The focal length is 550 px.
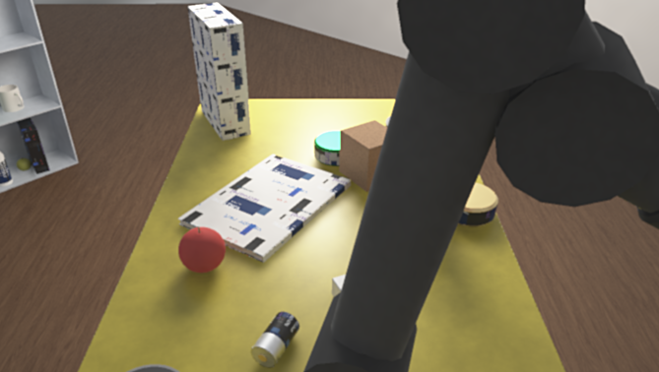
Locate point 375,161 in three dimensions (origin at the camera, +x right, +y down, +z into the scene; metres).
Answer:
(0.077, -0.040, 0.927)

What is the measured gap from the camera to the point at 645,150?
29.5 centimetres

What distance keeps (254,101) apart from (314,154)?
29.8 cm

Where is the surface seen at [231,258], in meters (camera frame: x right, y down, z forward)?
(-0.142, 0.105, 0.797)

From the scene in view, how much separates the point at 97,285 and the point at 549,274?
1.615 metres

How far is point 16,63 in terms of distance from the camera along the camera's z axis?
246.1cm

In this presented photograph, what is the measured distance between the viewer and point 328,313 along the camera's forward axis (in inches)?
19.08

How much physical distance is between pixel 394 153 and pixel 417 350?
0.393m

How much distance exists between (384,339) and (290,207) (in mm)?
497

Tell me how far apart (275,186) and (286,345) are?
0.357 meters

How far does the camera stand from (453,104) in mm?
300

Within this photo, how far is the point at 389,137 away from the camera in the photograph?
0.339 metres

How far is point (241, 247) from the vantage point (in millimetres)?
805

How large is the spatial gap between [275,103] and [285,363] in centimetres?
73.6

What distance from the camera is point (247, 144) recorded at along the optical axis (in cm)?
109.2

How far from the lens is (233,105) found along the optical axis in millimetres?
1078

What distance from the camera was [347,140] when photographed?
3.123 ft

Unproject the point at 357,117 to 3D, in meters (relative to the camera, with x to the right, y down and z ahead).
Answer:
(0.059, -0.147, 1.197)
